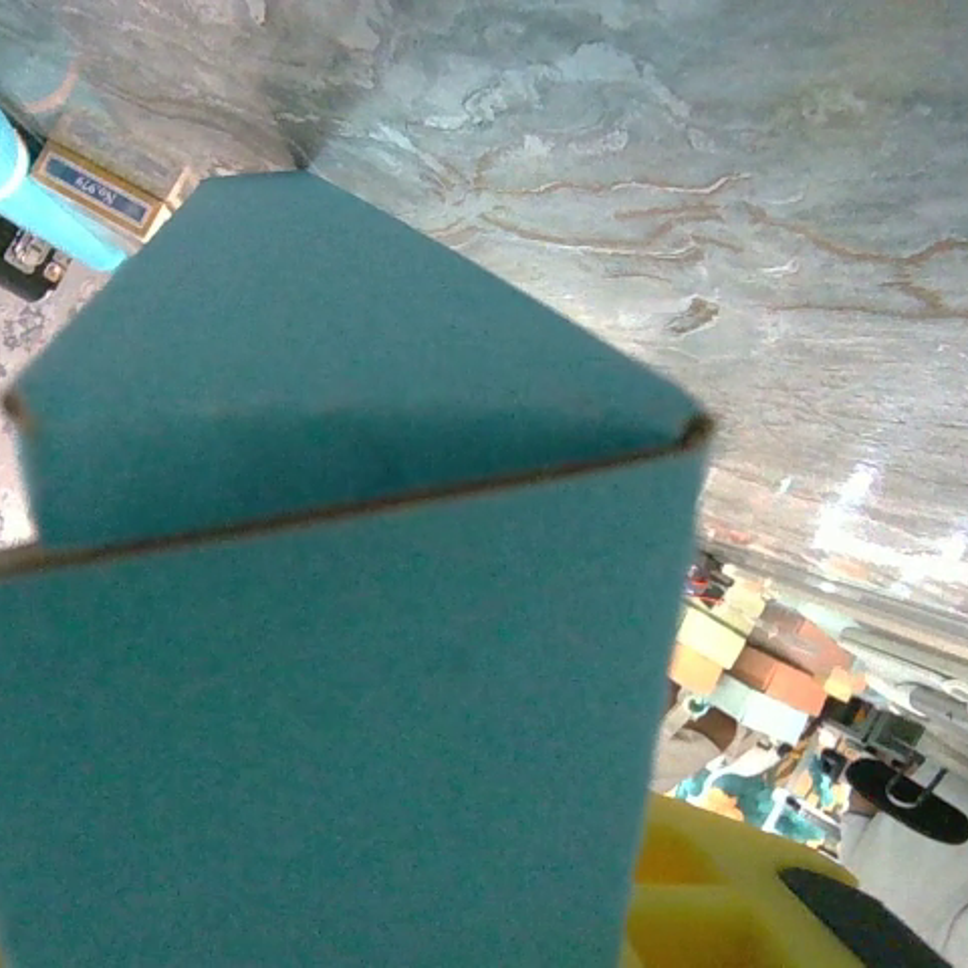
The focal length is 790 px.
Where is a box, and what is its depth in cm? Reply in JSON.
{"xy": [761, 670], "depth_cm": 93.5}
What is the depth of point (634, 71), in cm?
10.1
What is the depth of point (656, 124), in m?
0.109
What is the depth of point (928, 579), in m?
0.266
